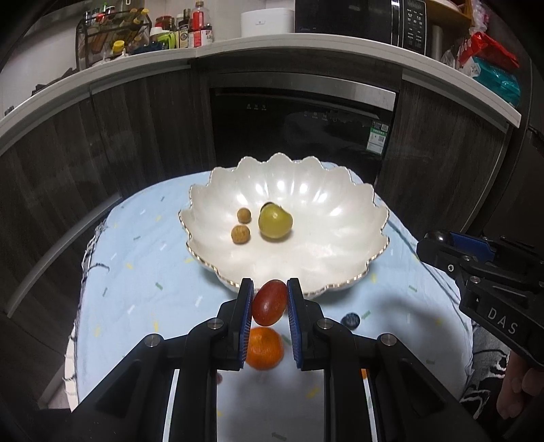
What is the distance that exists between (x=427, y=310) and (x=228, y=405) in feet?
0.88

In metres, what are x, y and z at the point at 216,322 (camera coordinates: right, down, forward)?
(-0.021, 0.036, 0.075)

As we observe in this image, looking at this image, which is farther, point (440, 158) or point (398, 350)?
point (440, 158)

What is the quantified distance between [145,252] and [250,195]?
205 mm

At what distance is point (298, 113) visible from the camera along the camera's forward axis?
50.9cm

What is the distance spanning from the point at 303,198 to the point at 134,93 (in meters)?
0.56

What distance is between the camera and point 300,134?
0.55 m

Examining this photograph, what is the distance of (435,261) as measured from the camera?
0.12 m

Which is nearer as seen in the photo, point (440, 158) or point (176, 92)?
point (440, 158)

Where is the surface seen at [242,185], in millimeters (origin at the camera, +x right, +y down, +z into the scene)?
(-48, -81, 361)

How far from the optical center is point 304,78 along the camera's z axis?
16.84 inches

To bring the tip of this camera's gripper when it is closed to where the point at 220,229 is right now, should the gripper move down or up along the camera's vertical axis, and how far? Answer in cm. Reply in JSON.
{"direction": "up", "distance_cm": 3.8}

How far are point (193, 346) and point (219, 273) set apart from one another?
0.15 metres

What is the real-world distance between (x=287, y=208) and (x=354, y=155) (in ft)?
0.96

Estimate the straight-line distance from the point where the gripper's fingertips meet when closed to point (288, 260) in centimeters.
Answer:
14.9

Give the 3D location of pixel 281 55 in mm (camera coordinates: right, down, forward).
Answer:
(33, -467, 409)

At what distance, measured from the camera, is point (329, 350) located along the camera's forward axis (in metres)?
0.06

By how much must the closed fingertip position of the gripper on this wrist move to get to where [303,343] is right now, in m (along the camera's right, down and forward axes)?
(0.013, 0.006, -0.063)

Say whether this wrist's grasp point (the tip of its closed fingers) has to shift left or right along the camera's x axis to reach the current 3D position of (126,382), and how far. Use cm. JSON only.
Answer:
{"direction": "left", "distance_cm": 4.6}

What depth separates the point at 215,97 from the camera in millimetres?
594

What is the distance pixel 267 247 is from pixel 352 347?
0.24 meters

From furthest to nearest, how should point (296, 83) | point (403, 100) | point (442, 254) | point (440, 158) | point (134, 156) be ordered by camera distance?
1. point (134, 156)
2. point (296, 83)
3. point (440, 158)
4. point (403, 100)
5. point (442, 254)

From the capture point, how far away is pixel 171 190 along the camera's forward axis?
1.346ft

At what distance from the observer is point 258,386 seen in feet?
0.55

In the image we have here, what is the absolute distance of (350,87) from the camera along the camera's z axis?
387 mm

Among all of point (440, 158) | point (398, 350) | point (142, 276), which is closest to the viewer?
point (398, 350)

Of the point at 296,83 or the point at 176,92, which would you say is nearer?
the point at 296,83
